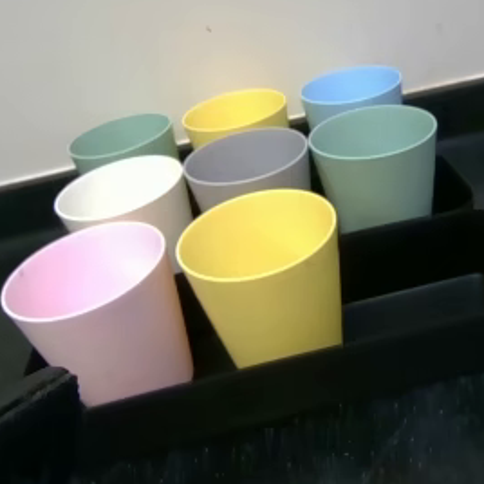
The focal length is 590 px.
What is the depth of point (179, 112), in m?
0.473
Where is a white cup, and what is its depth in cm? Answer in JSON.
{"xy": [121, 194], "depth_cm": 36.1}
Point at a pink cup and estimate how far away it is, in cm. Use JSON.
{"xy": [130, 358], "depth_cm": 26.0}
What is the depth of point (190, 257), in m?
0.271
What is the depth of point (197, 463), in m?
0.275
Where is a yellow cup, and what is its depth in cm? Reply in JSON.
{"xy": [259, 244], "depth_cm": 30.1}
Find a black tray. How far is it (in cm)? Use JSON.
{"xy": [446, 279], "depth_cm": 35.0}
